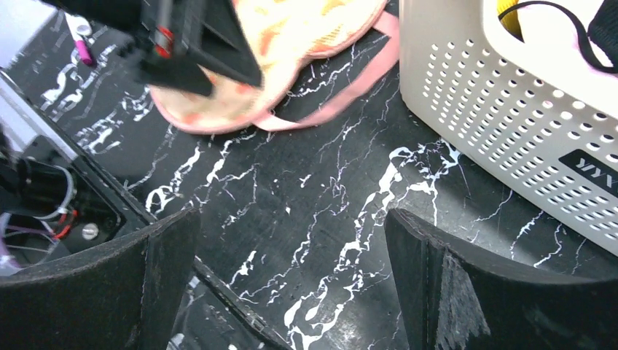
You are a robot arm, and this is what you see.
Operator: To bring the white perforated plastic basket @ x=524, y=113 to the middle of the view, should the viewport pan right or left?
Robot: right
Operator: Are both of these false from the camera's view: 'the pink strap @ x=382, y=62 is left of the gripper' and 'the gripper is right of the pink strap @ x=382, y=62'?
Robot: yes
